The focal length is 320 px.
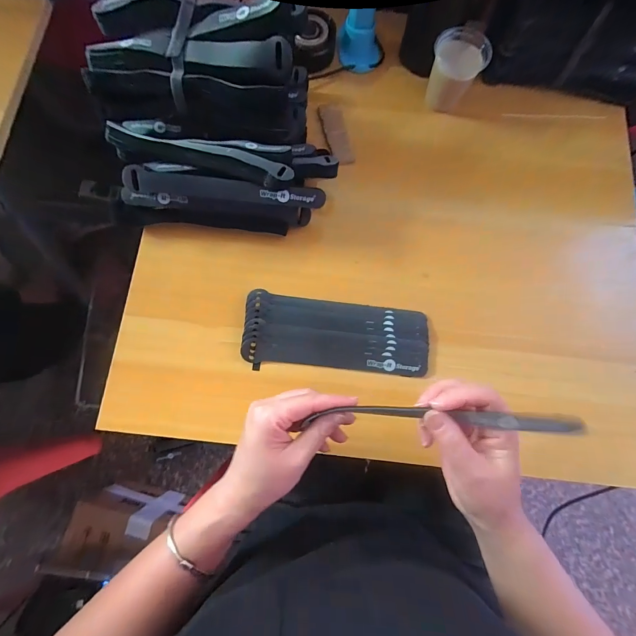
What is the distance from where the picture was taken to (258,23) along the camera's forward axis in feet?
1.021

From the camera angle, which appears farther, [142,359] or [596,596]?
[596,596]

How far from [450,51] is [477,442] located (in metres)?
0.453

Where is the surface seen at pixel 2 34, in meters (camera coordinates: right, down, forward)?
(-0.437, -0.394, 0.451)

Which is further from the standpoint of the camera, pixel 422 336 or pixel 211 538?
pixel 422 336

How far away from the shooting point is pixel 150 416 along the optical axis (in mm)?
369

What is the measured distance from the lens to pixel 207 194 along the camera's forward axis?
1.184 feet

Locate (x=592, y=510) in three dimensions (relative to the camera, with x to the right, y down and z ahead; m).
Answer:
(0.710, 0.499, 0.841)

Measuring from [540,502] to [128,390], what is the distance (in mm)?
950

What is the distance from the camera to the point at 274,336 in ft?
1.257

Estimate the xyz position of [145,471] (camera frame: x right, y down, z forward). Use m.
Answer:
(-0.424, 0.378, 0.798)

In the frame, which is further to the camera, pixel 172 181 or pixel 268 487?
pixel 172 181

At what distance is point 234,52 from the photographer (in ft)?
1.051

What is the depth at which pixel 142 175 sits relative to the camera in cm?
33.4

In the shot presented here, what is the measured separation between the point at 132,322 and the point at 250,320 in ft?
0.460

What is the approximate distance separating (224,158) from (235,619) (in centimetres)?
37.0

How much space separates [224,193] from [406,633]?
39.7cm

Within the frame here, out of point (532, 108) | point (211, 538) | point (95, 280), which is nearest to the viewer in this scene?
point (211, 538)

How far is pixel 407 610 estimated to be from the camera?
0.681 feet

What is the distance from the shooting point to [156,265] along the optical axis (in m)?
0.392

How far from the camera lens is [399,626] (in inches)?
7.76

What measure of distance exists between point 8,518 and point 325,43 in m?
1.217

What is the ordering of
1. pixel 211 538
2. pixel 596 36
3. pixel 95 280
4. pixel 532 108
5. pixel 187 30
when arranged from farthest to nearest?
pixel 95 280 → pixel 532 108 → pixel 596 36 → pixel 187 30 → pixel 211 538
